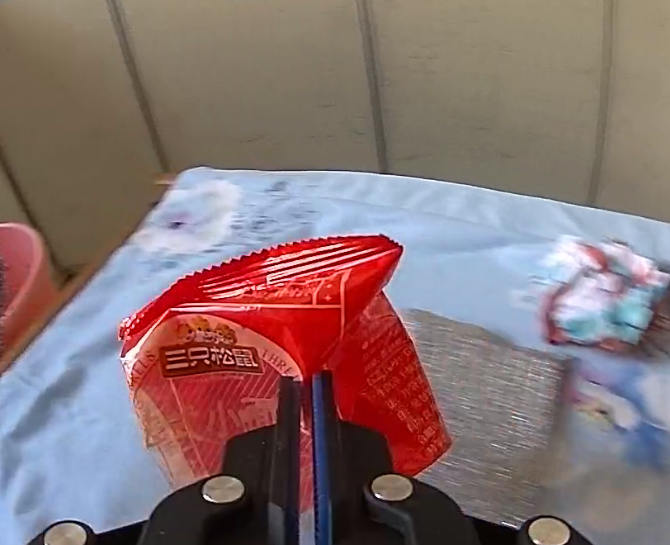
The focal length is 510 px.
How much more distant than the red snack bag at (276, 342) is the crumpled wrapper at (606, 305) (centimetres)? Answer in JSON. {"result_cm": 10.3}
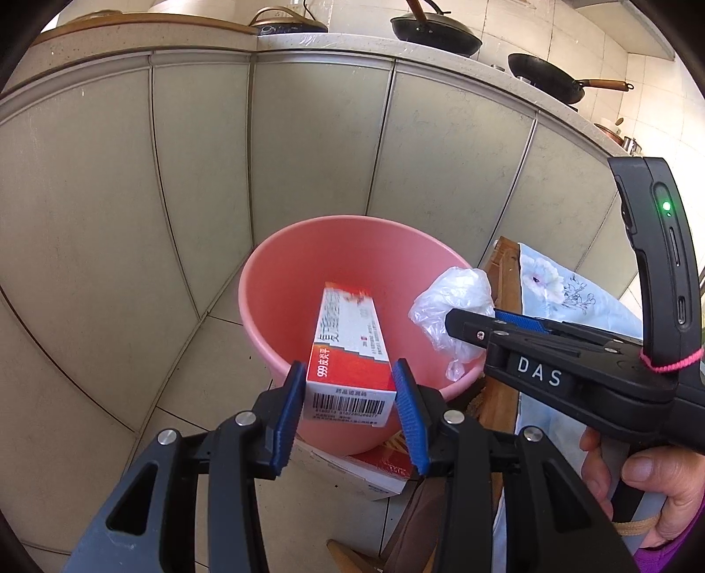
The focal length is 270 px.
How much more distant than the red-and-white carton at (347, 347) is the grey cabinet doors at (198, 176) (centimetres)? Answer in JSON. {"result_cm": 36.3}
